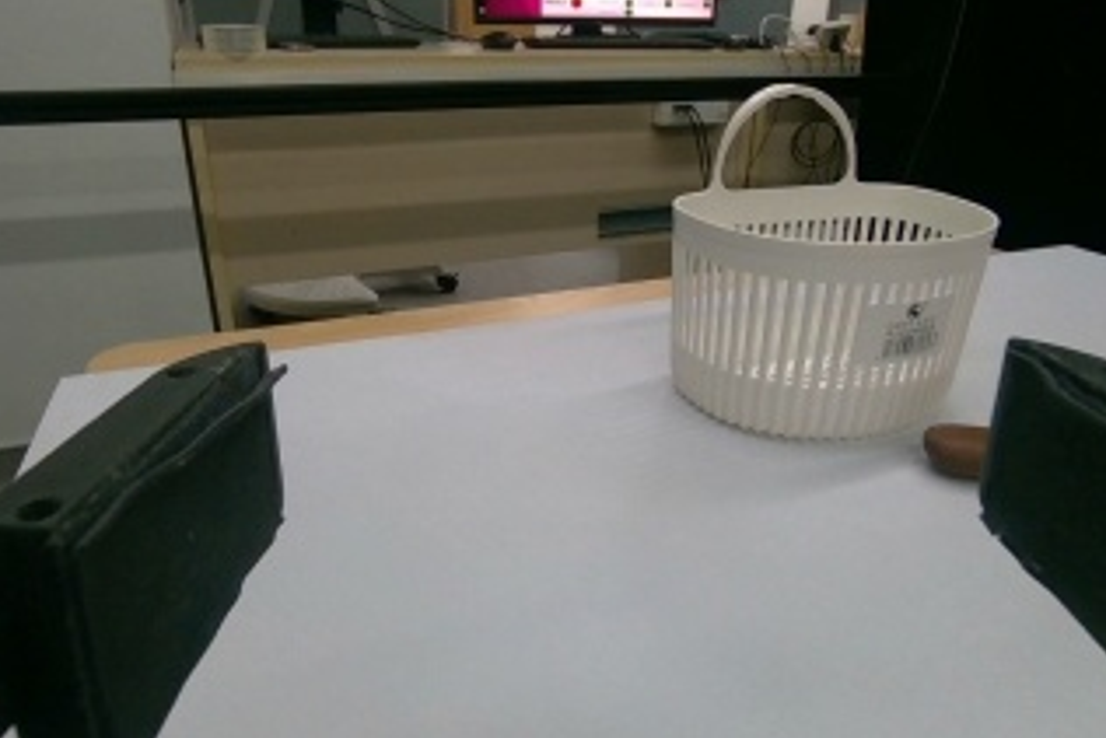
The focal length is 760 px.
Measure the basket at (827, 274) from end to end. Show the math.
True span ≈ 15.9 cm
Edge pixels: (679, 196), (951, 374)
Span in pixels = √((951 - 679)² + (374 - 196)²) = 325 px
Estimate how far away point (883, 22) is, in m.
1.453
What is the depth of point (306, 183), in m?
1.419
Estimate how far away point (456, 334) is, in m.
0.489
